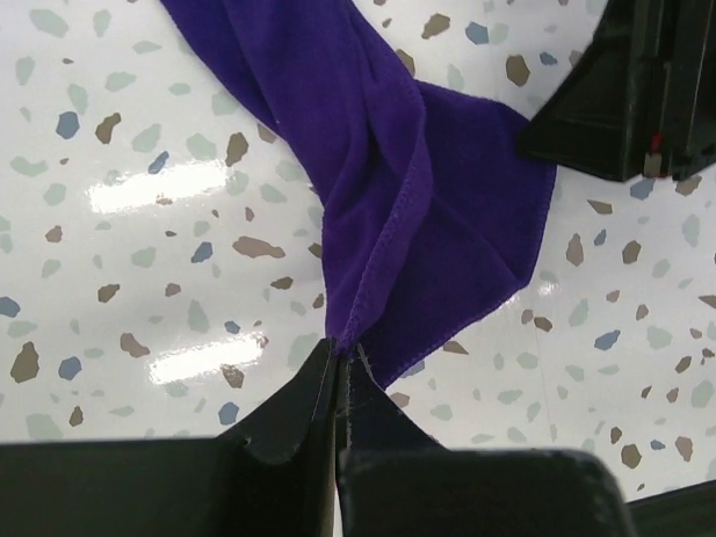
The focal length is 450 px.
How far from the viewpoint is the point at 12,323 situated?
272mm

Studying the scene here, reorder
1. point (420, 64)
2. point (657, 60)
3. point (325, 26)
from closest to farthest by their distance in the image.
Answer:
point (657, 60), point (325, 26), point (420, 64)

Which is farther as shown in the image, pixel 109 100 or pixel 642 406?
pixel 642 406

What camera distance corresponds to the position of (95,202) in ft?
0.877

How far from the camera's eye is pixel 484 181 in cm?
26.9

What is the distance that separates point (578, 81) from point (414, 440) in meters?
0.212

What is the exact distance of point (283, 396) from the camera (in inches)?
3.79

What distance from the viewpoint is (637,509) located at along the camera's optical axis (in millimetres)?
318

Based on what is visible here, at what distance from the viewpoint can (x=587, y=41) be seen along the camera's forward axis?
277 millimetres

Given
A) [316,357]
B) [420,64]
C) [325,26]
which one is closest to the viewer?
[316,357]

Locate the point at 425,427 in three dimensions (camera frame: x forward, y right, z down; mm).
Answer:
(299, 45, 106)

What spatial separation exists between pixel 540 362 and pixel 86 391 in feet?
0.958

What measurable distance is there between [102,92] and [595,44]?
0.260 metres

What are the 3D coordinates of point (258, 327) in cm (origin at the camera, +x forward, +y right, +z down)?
(28.3, -6.2, 3.7)

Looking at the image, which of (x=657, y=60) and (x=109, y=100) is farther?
(x=109, y=100)

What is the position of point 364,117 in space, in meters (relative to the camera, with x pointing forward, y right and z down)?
(0.251, 0.004, -0.083)

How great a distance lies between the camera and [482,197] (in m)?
0.270

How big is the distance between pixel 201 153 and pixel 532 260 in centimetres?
20.8

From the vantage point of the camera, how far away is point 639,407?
30.9 cm

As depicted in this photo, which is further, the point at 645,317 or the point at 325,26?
the point at 645,317

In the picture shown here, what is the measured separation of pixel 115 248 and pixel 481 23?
258mm

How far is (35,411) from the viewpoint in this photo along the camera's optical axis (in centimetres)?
27.9
